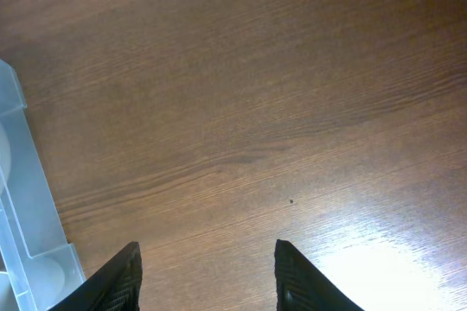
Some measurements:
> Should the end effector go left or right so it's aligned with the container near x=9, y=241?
left
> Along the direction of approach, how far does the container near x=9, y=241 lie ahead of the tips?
about 13.0 cm
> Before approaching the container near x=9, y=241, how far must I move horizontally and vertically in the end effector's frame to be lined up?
left: 18.2 cm, down: 11.1 cm
